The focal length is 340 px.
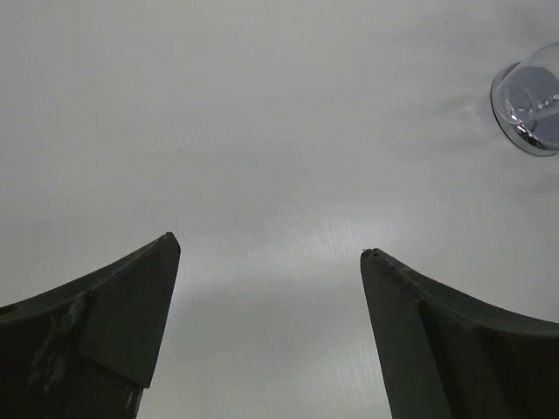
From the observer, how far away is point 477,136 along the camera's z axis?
471 millimetres

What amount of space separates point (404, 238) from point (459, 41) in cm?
32.7

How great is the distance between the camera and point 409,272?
0.112 metres

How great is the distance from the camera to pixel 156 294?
12.4 cm

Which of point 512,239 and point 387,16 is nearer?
point 512,239

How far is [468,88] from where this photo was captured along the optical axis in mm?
488

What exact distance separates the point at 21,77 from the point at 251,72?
242mm

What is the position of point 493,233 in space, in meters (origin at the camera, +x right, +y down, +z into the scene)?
(0.274, 0.026, 0.439)

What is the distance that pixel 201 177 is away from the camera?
367 millimetres

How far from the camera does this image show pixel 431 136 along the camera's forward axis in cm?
45.2

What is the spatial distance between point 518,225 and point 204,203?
0.408 meters

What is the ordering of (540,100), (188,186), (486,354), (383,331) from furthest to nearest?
(540,100) → (188,186) → (383,331) → (486,354)

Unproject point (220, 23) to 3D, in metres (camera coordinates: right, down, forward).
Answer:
(-0.076, -0.235, 0.418)

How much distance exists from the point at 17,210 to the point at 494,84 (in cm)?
61.9

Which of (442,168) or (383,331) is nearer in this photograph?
(383,331)

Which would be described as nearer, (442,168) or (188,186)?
(188,186)

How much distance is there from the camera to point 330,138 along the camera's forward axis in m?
0.415

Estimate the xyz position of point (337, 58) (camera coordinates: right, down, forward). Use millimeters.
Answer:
(73, -203, 446)

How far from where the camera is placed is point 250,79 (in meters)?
0.409

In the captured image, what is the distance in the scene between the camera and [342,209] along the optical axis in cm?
39.7

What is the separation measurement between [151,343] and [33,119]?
0.333 m

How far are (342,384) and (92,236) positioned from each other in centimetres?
29.1

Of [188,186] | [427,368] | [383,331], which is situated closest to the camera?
[427,368]
